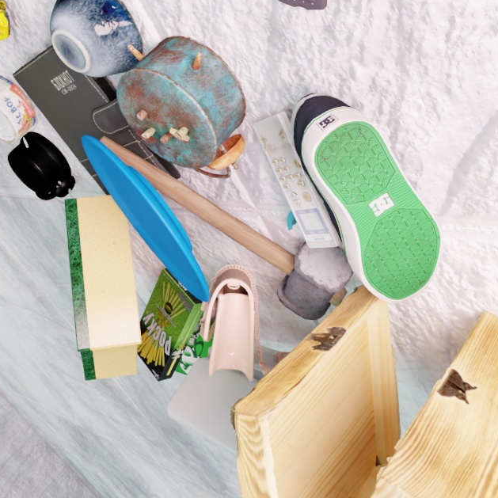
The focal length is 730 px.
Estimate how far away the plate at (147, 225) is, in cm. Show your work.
Opposite edges: (85, 135), (208, 299)
Actual size across the view ≈ 22.4 cm
Apparent size = √((208 - 85)² + (299 - 135)²) = 205 px
Distance from the camera = focal length × actual size / apparent size = 730 × 22.4 / 205 = 79.8 cm
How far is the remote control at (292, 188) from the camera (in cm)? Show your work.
Opposite edges: (268, 117), (328, 248)
Actual size across the view ≈ 13.7 cm
Apparent size = √((328 - 268)² + (248 - 117)²) = 144 px
Distance from the camera = focal length × actual size / apparent size = 730 × 13.7 / 144 = 69.5 cm
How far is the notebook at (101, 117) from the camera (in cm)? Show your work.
Opposite edges: (14, 74), (179, 176)
Actual size across the view ≈ 23.7 cm
Apparent size = √((179 - 14)² + (176 - 74)²) = 194 px
Distance from the camera = focal length × actual size / apparent size = 730 × 23.7 / 194 = 89.2 cm
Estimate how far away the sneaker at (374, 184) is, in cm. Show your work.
Opposite edges: (314, 93), (414, 294)
Actual size across the view ≈ 19.8 cm
Apparent size = √((414 - 314)² + (294 - 93)²) = 225 px
Distance from the camera = focal length × actual size / apparent size = 730 × 19.8 / 225 = 64.2 cm
